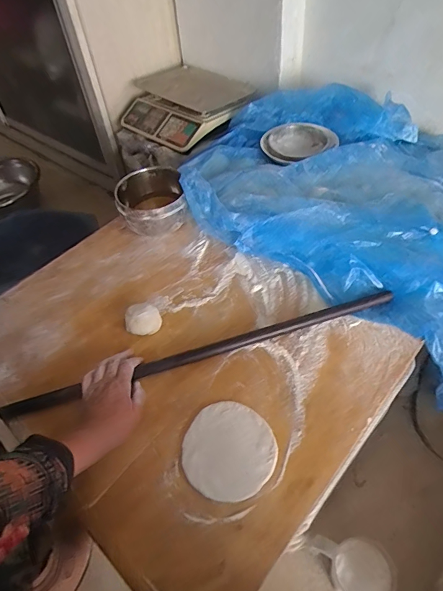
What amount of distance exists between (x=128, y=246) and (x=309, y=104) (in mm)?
608

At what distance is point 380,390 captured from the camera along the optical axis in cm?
59.7

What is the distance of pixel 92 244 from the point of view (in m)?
0.882

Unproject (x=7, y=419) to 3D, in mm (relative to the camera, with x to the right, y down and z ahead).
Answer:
(-344, 199, 627)

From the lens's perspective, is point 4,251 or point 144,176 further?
point 4,251

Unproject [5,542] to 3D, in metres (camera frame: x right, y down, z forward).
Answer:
(-0.221, 0.252, 0.400)

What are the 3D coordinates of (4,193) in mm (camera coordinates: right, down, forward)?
(-920, -429, 1651)

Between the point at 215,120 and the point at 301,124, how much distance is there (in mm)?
237

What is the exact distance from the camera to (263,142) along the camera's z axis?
1025mm

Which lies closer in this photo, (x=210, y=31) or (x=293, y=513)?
(x=293, y=513)

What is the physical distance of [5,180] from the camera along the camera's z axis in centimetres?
171.0

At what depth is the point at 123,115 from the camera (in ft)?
4.044

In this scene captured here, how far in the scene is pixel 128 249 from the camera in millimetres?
857

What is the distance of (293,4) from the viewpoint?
1.011 metres

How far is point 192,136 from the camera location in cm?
106.8

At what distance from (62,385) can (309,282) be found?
0.474 m

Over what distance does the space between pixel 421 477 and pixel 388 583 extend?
0.230 m

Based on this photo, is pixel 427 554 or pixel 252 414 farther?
pixel 427 554

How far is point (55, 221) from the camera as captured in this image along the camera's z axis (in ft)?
3.991

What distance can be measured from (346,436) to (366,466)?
31.3 cm

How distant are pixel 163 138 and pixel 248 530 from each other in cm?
102.9

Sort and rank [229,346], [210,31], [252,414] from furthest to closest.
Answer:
[210,31] → [229,346] → [252,414]

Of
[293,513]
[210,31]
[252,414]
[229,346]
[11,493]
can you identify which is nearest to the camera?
[11,493]
